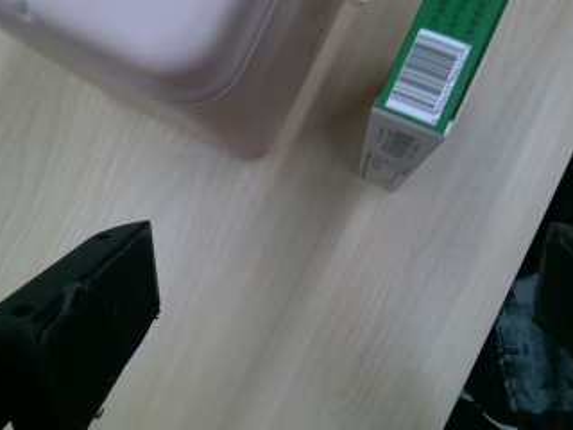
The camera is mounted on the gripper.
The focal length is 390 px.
**Question:** How far back from the lens is point (307, 328)?
(1) 15 centimeters (2) 27 centimeters (3) 88 centimeters (4) 49 centimeters
**Answer:** 2

**Question:** Along the viewing direction, how far away is point (464, 171)?
(1) 19 centimeters (2) 26 centimeters (3) 51 centimeters (4) 37 centimeters
**Answer:** 2

**Question:** Range to point (350, 398)?
(1) 55 centimeters (2) 26 centimeters
**Answer:** 2

